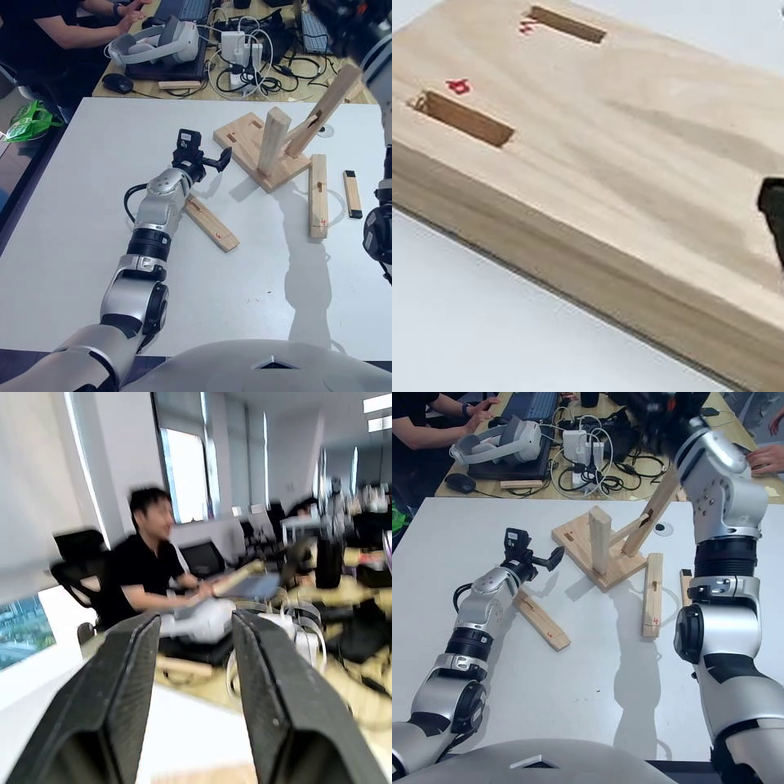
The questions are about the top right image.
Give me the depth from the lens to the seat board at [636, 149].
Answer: Roughly 20.6 cm from the viewpoint.
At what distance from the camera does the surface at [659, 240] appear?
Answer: Looks like 18.0 cm.
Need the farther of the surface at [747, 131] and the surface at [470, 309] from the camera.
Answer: The surface at [747, 131] is more distant.
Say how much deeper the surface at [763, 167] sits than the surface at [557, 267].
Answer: It's 3.4 cm deeper.
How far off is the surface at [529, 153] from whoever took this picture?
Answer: Its depth is about 19.3 cm.
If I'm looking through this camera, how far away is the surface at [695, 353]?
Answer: 18.0 cm, roughly.
